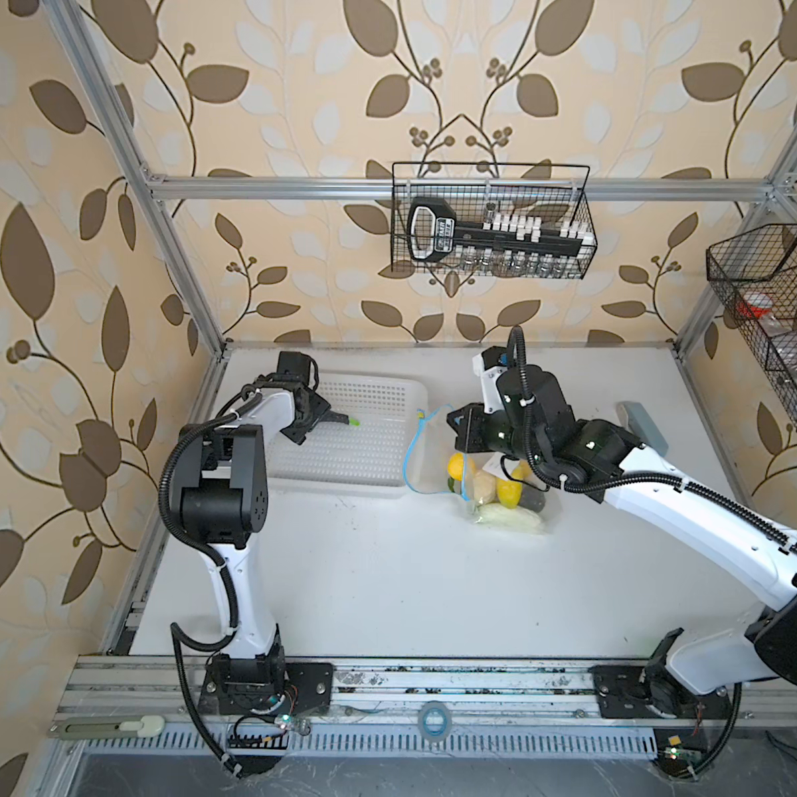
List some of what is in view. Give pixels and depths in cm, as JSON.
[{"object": "white radish toy", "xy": [521, 520], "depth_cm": 89.2}, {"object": "white garlic toy", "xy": [485, 489], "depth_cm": 89.4}, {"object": "clear zip top bag", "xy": [499, 493], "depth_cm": 88.9}, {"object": "grey blue box", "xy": [635, 418], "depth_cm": 102.4}]
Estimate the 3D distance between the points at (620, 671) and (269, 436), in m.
0.645
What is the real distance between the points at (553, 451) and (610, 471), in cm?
7.3
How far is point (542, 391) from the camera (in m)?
0.541
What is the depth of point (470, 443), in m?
0.658
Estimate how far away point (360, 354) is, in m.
1.219
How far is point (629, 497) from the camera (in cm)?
50.6
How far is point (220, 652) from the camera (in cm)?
64.3
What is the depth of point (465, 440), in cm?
65.2
